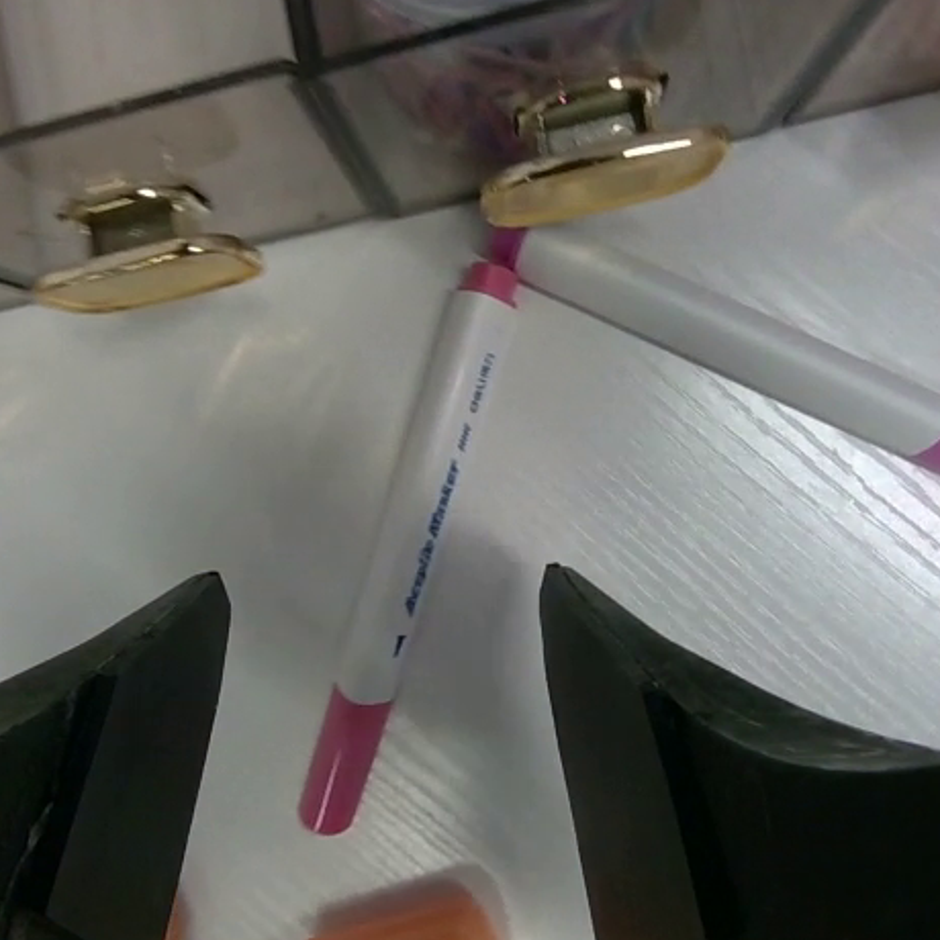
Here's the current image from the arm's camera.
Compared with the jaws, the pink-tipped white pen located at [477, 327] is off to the right.
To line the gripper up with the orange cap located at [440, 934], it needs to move 11 mm right.
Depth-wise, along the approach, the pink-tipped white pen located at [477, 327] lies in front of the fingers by 52 mm.
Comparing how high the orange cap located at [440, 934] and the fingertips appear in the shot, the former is lower.
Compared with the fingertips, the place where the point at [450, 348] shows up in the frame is higher.
